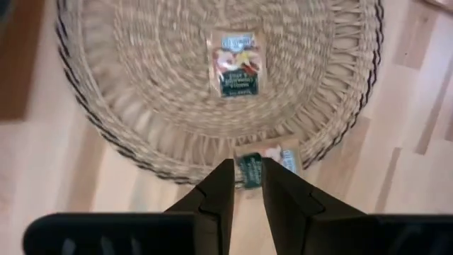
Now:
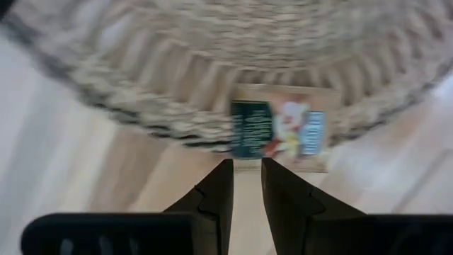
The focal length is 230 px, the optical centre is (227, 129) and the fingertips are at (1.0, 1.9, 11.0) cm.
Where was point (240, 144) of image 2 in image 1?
[248, 179]
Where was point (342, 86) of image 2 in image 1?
[300, 129]
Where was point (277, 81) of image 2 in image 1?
[259, 138]
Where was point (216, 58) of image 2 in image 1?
[222, 136]
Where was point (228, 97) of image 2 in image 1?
[234, 155]
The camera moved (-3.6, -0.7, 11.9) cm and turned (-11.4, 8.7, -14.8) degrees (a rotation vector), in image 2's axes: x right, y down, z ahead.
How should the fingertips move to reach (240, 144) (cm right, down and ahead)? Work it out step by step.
Same point in image 1: (248, 179)
Lens distortion: small
Corrected for the turn = (248, 179) rotated by (11.4, -8.7, 14.8) degrees = (206, 132)
Parallax in x = 206 - 240 = -34 px
Pixels from centre = 206 - 227 = -21 px
Depth = (focal length * move right - pixels from centre * move ahead) / parallax = (230 * (-3.6) - (-21) * 11.9) / (-34) = (-828 - (-249.9)) / (-34) = -578.1 / (-34) = 17.0 cm
Right of the camera = (x - centre x) * depth / focal length = (240 - 227) * 17.0 / 230 = 1.0 cm
Down from the camera = (y - centre y) * depth / focal length = (144 - 129) * 17.0 / 230 = 1.1 cm
Offset = (right, down, depth) - fingertips = (1.0, 1.1, 17.0) - (1.0, 1.9, 11.0) = (0.0, -0.8, 6.0) cm
Between the fingers? no
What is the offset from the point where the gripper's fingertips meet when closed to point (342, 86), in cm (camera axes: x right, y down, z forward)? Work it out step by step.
Same point in image 1: (300, 129)
Lens distortion: small
Corrected for the turn = (300, 129) rotated by (11.4, -8.7, 14.8) degrees = (267, 98)
Parallax in x = 267 - 342 = -75 px
Pixels from centre = 267 - 227 = 40 px
Depth = (focal length * move right - pixels from centre * move ahead) / parallax = (230 * (-3.6) - 40 * 11.9) / (-75) = (-828 - 476) / (-75) = -1304 / (-75) = 17.4 cm
Right of the camera = (x - centre x) * depth / focal length = (342 - 227) * 17.4 / 230 = 8.7 cm
Down from the camera = (y - centre y) * depth / focal length = (86 - 129) * 17.4 / 230 = -3.3 cm
Offset = (right, down, depth) - fingertips = (8.7, -3.3, 17.4) - (1.0, 1.9, 11.0) = (7.7, -5.2, 6.4) cm
Between the fingers? no
